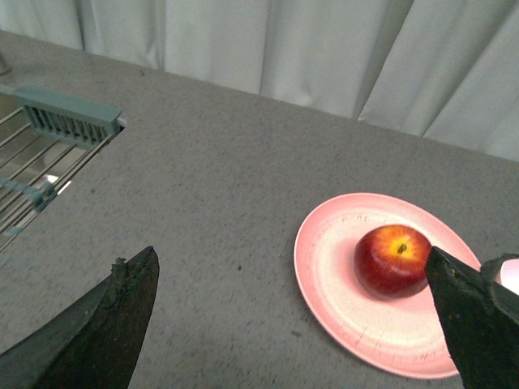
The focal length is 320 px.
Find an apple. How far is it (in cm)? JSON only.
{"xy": [392, 258], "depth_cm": 32.1}
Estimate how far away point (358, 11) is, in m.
0.501
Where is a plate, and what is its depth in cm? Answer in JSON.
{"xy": [332, 275], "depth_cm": 37.7}
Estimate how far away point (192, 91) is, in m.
0.641
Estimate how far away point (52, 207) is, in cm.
41.5
